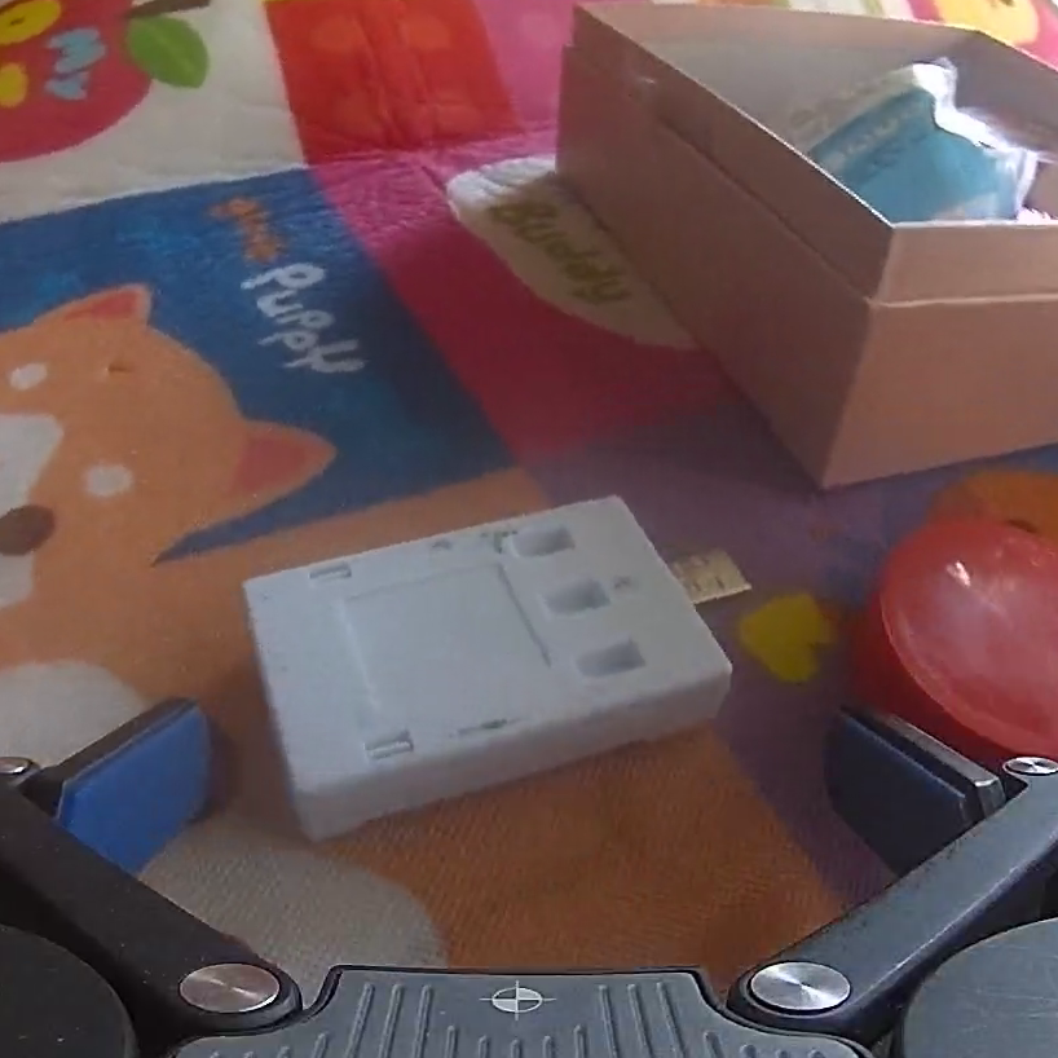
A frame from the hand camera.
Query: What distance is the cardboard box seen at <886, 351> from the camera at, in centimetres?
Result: 19.7
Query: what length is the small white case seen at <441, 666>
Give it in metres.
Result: 0.073
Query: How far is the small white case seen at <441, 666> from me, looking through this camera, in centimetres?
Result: 15.5
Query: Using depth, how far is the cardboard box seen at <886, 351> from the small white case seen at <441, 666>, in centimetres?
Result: 11.7
